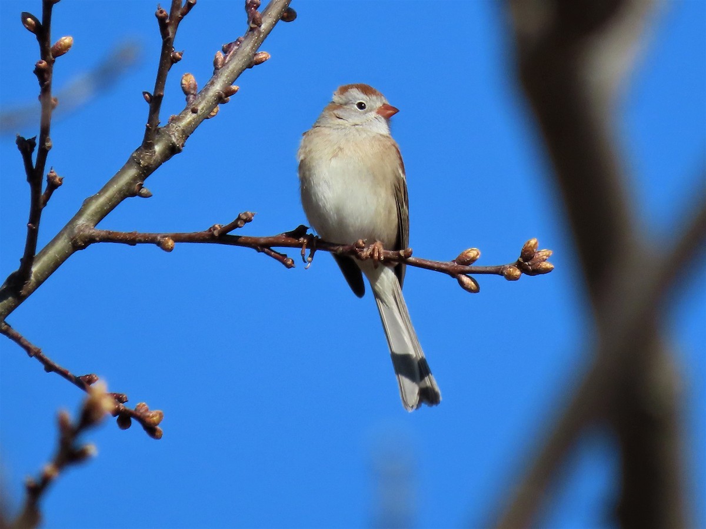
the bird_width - 4 centimetres
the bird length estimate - 14 centimetres
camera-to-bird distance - 56 centimetres
